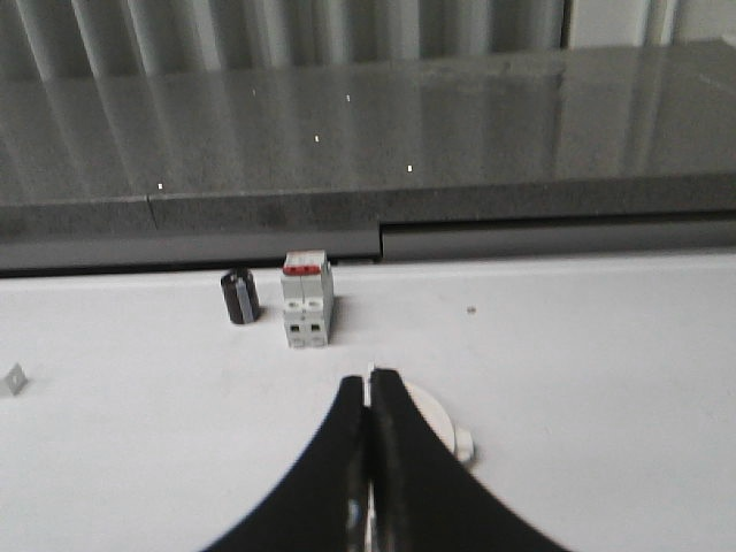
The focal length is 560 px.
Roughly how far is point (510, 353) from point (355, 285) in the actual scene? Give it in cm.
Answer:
17.4
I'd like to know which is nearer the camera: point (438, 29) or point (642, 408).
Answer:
point (642, 408)
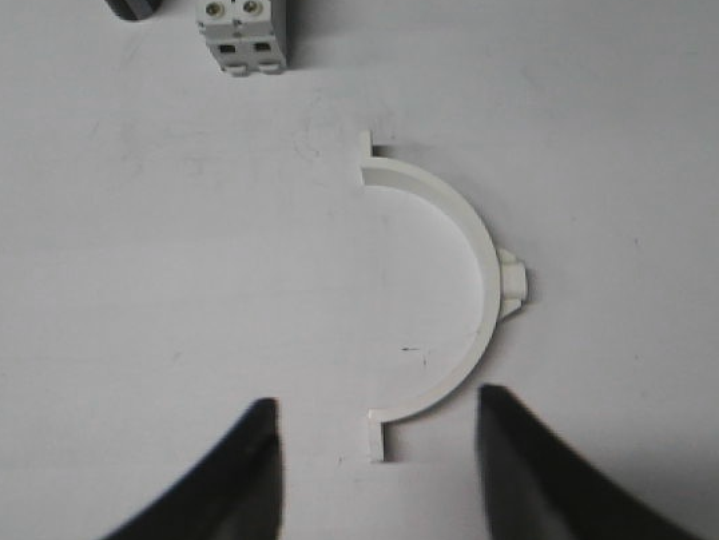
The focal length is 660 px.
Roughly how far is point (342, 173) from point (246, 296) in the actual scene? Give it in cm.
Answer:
7.8
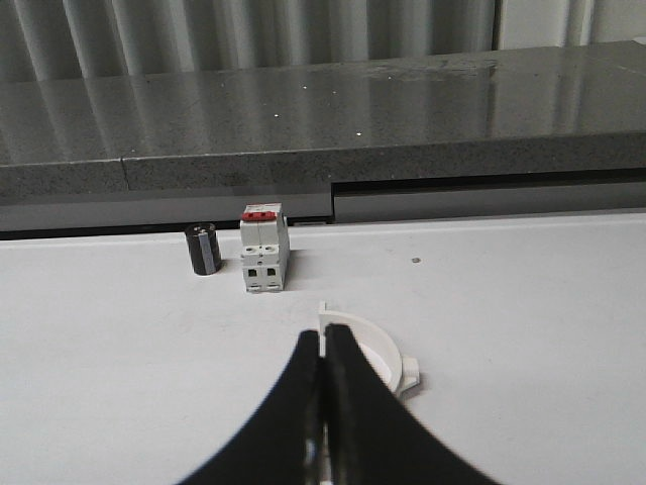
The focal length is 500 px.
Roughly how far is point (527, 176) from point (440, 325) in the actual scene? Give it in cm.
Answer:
24.2
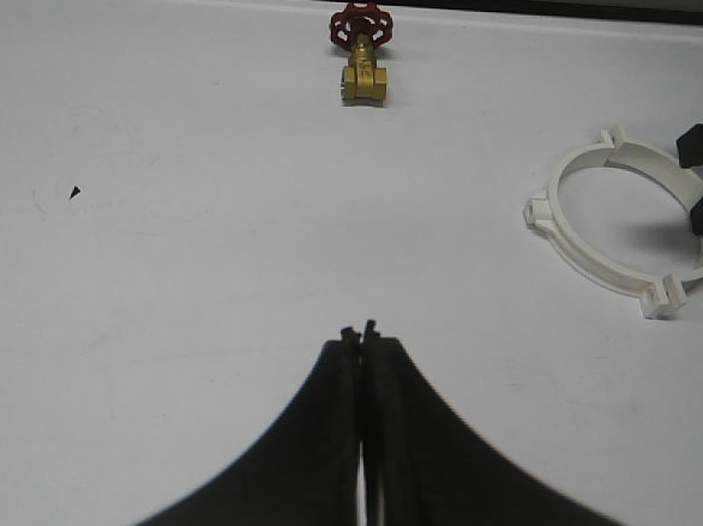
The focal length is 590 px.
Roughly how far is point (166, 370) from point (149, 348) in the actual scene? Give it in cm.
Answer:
1.7
